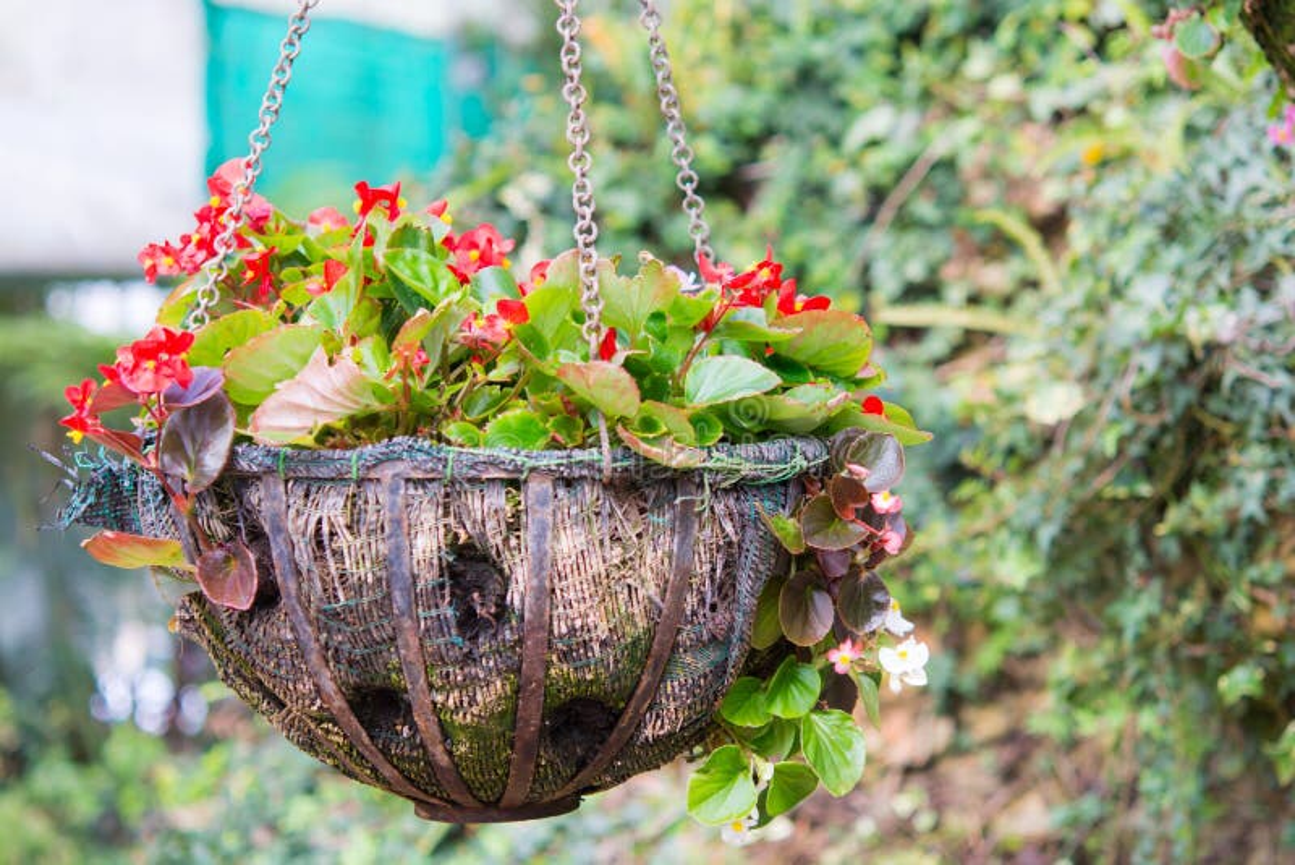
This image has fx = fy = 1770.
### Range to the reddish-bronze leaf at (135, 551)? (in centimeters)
Looks like 93.6 cm.

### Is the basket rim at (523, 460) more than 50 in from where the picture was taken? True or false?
False.

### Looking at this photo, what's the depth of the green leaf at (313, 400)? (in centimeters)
It's roughly 90.7 cm from the lens.

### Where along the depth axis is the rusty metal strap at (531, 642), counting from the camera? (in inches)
Roughly 35.6 in.

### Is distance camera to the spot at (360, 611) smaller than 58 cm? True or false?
False.

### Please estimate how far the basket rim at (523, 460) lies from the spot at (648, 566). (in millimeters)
It's about 93 mm.

